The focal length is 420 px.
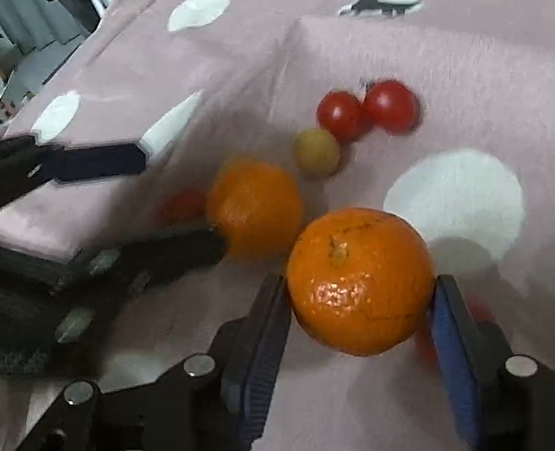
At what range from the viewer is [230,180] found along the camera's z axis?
189 mm

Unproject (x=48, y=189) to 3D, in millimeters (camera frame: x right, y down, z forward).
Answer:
(-192, -24, 309)

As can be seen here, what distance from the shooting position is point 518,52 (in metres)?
0.182

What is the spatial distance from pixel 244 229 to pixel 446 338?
0.355ft

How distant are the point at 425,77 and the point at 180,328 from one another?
190 mm

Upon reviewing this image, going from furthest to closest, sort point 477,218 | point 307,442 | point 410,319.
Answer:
point 477,218, point 307,442, point 410,319

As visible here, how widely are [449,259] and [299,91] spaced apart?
0.141 metres

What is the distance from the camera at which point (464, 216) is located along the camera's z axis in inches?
7.06

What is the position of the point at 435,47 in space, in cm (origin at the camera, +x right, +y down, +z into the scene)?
(8.8, -10.2, 21.1)

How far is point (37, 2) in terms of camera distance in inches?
62.32

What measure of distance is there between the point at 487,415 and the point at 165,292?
182mm

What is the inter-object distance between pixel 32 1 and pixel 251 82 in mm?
2066

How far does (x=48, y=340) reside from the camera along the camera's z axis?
0.330ft

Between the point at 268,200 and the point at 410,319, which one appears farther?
the point at 268,200

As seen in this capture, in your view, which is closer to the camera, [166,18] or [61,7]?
[166,18]

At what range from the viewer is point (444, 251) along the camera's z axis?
6.91 inches

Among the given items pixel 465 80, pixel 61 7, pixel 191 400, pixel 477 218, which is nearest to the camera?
pixel 191 400

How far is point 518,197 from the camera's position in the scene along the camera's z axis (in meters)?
0.170

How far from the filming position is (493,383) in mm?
68

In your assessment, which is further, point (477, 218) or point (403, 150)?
point (403, 150)

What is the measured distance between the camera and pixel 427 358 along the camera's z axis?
147mm

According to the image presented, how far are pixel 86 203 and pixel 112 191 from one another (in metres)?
0.032

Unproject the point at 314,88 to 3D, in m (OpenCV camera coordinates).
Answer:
(0.021, -0.084, 0.249)
